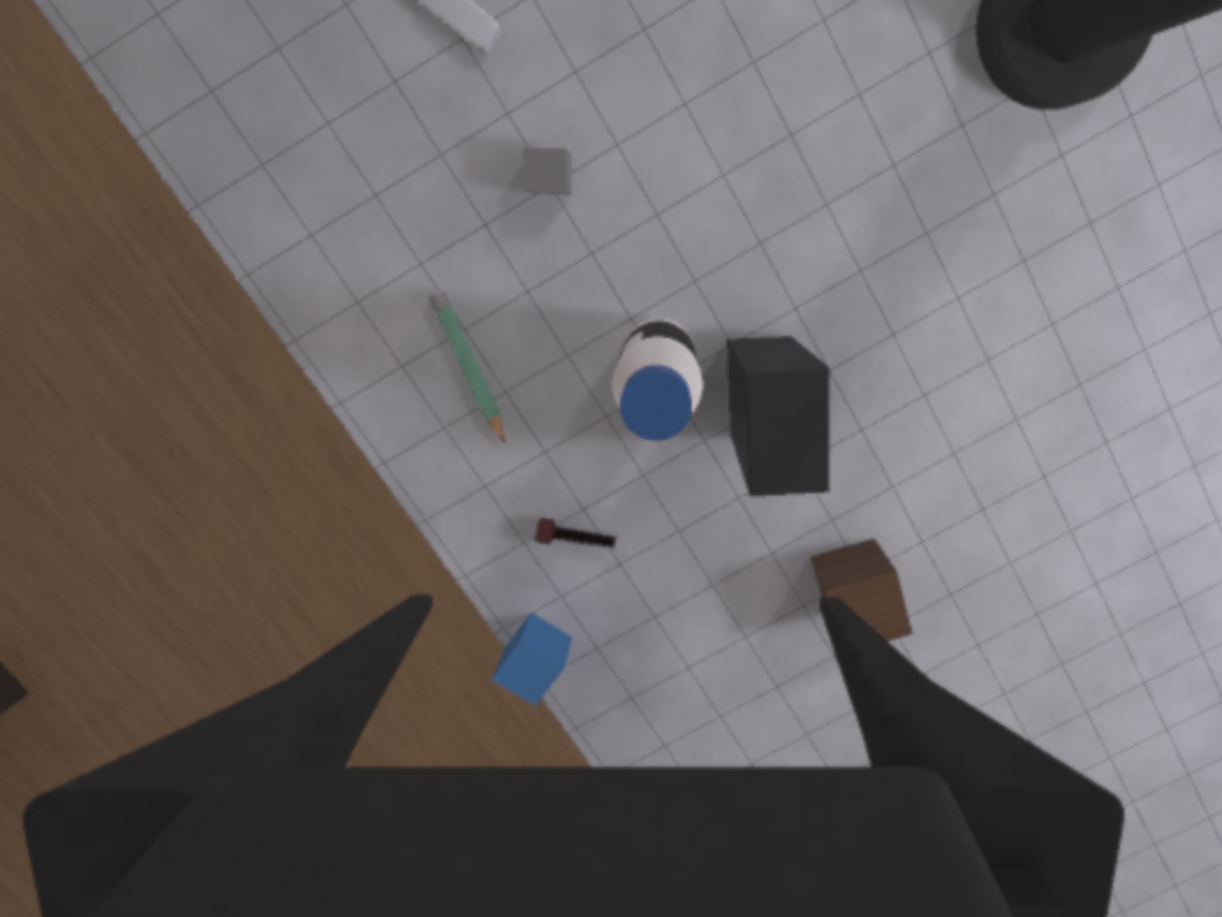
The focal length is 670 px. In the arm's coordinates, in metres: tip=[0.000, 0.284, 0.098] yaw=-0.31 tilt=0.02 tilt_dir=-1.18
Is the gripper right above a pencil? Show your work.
Pencil: at (466, 362)
Where the gripper would land: (646, 426)
Offset right in the picture: about -0.107 m
Offset up in the picture: about 0.012 m
Picture right, in the arm's axes = (cos(yaw), sin(yaw)) = (cos(-0.31), sin(-0.31)) = (0.952, -0.305)
Picture up, in the arm's axes = (-sin(yaw), cos(yaw)) = (0.305, 0.952)
Move = offset right * picture right + offset up * picture up = -0.107 * (0.952, -0.305) + 0.012 * (0.305, 0.952) = (-0.098, 0.044) m
Goal = tip + move = (0.000, 0.284) + (-0.098, 0.044) = (-0.098, 0.328) m
Distance to move = sqrt((-0.098)^2 + 0.044^2) = 0.107 m
Lined up (within 0.02 m)? 0.107 >= 0.02, so no
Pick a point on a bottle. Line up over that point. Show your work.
Bottle: at (656, 387)
Where the gripper would land: (646, 426)
Offset right in the picture: about 0.004 m
Offset up in the picture: about 0.026 m
Picture right, in the arm's axes = (cos(yaw), sin(yaw)) = (cos(-0.31), sin(-0.31)) = (0.952, -0.305)
Picture up, in the arm's axes = (-sin(yaw), cos(yaw)) = (0.305, 0.952)
Move = offset right * picture right + offset up * picture up = 0.004 * (0.952, -0.305) + 0.026 * (0.305, 0.952) = (0.012, 0.024) m
Goal = tip + move = (0.000, 0.284) + (0.012, 0.024) = (0.012, 0.308) m
Distance to move = sqrt(0.012^2 + 0.024^2) = 0.027 m
Already lined up (within 0.02 m)? 0.027 >= 0.02, so no
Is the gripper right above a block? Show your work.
Block: at (547, 170)
Where the gripper would land: (646, 426)
Offset right in the picture: about -0.056 m
Offset up in the picture: about 0.118 m
Picture right, in the arm's axes = (cos(yaw), sin(yaw)) = (cos(-0.31), sin(-0.31)) = (0.952, -0.305)
Picture up, in the arm's axes = (-sin(yaw), cos(yaw)) = (0.305, 0.952)
Move = offset right * picture right + offset up * picture up = -0.056 * (0.952, -0.305) + 0.118 * (0.305, 0.952) = (-0.017, 0.129) m
Goal = tip + move = (0.000, 0.284) + (-0.017, 0.129) = (-0.017, 0.413) m
Distance to move = sqrt((-0.017)^2 + 0.129^2) = 0.130 m
Lined up (within 0.02 m)? 0.130 >= 0.02, so no
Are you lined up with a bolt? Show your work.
Bolt: at (575, 536)
Where the gripper would land: (646, 426)
Offset right in the picture: about -0.045 m
Offset up in the picture: about -0.095 m
Picture right, in the arm's axes = (cos(yaw), sin(yaw)) = (cos(-0.31), sin(-0.31)) = (0.952, -0.305)
Picture up, in the arm's axes = (-sin(yaw), cos(yaw)) = (0.305, 0.952)
Move = offset right * picture right + offset up * picture up = -0.045 * (0.952, -0.305) + (-0.095) * (0.305, 0.952) = (-0.072, -0.077) m
Goal = tip + move = (0.000, 0.284) + (-0.072, -0.077) = (-0.072, 0.207) m
Distance to move = sqrt((-0.072)^2 + (-0.077)^2) = 0.105 m
Lined up (within 0.02 m)? 0.105 >= 0.02, so no
